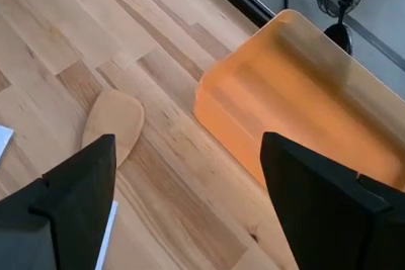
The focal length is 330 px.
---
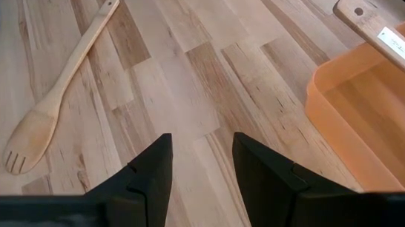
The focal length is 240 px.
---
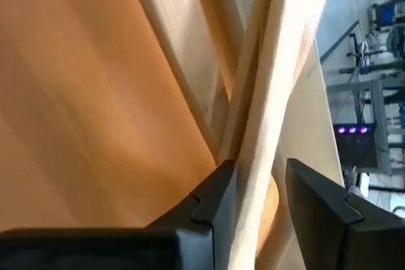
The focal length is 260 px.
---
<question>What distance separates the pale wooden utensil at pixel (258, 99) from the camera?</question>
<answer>9.7 centimeters.</answer>
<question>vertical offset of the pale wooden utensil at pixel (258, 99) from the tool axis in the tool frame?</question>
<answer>3.0 centimeters up.</answer>
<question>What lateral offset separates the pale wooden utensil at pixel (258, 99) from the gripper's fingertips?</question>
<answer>0.4 centimeters left.</answer>
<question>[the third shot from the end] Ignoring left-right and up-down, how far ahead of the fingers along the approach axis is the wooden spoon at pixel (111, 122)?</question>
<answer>24.6 centimeters.</answer>
